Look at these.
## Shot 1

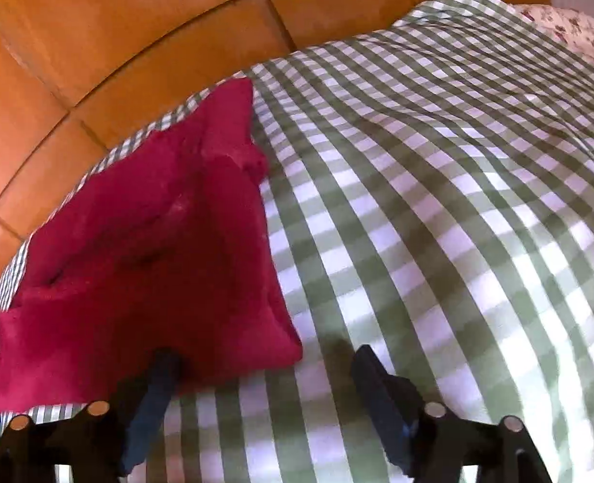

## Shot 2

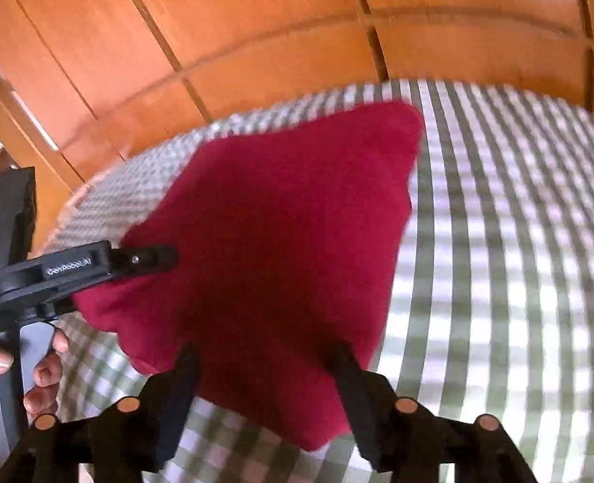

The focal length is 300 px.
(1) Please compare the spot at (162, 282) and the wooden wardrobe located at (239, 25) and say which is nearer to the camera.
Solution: The spot at (162, 282) is nearer.
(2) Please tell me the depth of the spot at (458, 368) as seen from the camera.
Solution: It's 6.1 inches away.
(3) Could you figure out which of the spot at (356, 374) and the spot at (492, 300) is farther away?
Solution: I'd go with the spot at (492, 300).
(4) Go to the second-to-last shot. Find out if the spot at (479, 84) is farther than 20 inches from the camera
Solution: No
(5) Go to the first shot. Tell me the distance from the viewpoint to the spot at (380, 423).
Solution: That's 3.1 inches.
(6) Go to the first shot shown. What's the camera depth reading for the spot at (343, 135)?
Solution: 9.1 inches, roughly.
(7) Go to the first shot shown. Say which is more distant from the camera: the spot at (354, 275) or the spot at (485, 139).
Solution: The spot at (485, 139).
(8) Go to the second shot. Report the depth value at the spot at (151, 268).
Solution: Its depth is about 6.4 inches.
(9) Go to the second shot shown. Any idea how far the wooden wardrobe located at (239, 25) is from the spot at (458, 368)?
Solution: The distance is about 22.5 inches.
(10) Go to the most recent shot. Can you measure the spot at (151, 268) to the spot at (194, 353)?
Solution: About 3.1 inches.
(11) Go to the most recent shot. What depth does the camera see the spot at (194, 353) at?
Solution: I'd say 4.2 inches.
